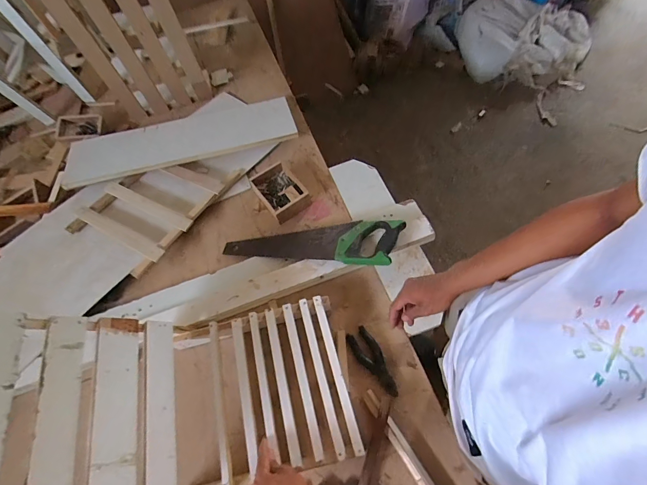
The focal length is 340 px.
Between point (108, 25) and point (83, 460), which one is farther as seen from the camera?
point (108, 25)

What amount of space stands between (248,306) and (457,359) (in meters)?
0.442

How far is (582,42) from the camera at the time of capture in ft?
6.002

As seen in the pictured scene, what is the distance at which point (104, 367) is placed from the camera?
55.9 centimetres

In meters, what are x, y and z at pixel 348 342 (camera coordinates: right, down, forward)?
(0.052, 0.206, 0.690)

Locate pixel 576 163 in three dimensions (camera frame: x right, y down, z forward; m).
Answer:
(1.222, -0.382, 1.637)

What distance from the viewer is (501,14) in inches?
73.77

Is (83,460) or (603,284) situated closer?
(603,284)

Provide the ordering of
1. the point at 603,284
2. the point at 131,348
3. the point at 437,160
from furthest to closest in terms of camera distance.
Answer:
the point at 437,160 > the point at 131,348 > the point at 603,284

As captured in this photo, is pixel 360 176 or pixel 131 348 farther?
pixel 360 176

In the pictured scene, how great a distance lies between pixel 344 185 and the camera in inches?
35.25

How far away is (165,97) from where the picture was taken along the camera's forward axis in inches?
43.32

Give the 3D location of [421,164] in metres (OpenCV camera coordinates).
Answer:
(0.494, -0.394, 1.705)

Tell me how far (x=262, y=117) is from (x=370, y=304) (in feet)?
2.204

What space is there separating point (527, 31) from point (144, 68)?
1932 mm

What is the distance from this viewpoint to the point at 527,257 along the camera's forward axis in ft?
1.620

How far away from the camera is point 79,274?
805 mm

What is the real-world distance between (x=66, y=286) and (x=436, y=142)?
64.19 inches

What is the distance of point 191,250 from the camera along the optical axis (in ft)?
2.768

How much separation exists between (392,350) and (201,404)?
1.334ft

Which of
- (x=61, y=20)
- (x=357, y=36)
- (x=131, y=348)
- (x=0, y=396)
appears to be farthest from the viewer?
(x=357, y=36)

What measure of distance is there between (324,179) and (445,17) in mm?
1600

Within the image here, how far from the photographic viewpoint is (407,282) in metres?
0.653
